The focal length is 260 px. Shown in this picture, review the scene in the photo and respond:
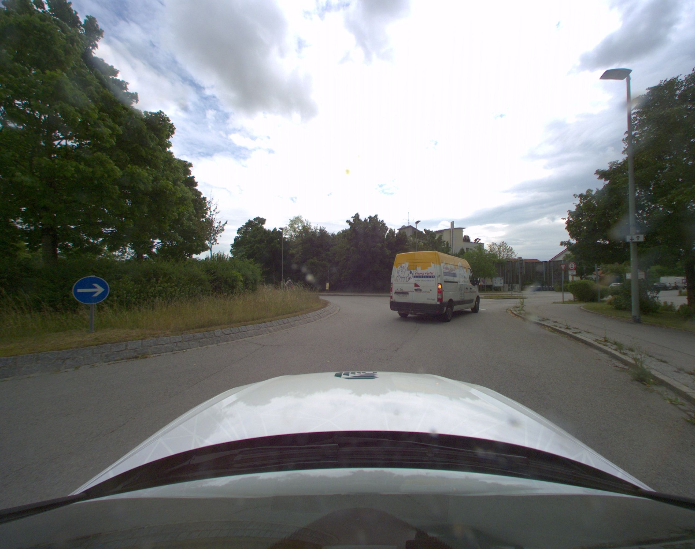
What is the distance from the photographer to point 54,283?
23.1ft

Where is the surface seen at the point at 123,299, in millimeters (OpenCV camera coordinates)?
(-6670, 761, 7590)

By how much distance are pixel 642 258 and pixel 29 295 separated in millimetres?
18879

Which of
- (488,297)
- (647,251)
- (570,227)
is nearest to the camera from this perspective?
(647,251)

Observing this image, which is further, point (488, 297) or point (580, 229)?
point (488, 297)

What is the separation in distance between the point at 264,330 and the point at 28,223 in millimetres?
13752

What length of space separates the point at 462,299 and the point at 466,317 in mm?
746

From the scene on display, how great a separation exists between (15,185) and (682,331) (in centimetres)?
1609

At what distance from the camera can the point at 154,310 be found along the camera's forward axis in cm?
681

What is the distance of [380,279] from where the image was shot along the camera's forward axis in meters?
34.6

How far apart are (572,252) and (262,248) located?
3091 centimetres

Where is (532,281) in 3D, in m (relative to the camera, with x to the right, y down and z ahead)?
(33.08, 1.44, 47.68)

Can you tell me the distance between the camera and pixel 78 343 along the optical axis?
4829mm

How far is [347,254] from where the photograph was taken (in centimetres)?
3601

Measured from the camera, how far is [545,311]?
1171 centimetres

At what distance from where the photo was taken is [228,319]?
7.02 m

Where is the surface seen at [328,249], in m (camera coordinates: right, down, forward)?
(-3.34, -3.24, 37.12)

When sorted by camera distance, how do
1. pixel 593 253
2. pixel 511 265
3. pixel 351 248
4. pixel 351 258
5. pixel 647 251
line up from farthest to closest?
pixel 511 265 → pixel 351 258 → pixel 351 248 → pixel 593 253 → pixel 647 251

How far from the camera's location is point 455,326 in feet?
27.2

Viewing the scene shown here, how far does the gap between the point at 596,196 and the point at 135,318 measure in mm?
16983

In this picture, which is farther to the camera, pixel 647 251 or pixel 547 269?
pixel 547 269

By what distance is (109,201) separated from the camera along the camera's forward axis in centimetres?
665
